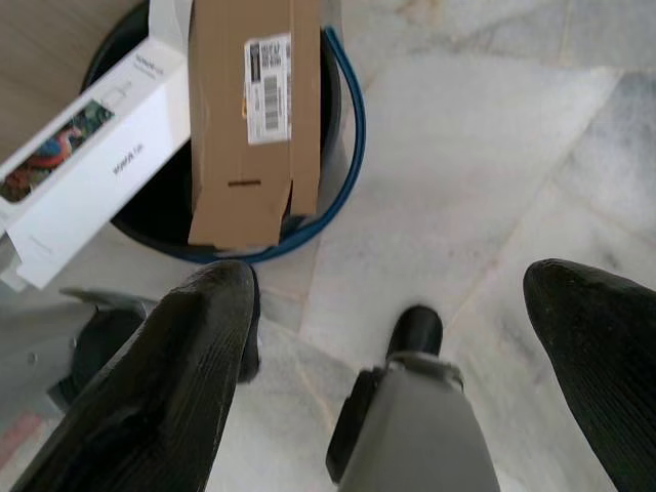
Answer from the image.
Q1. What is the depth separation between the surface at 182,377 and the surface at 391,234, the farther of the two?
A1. 57.0 cm.

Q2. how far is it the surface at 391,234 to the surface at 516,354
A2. 24.6 cm.

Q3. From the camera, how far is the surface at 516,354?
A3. 59.2 cm.

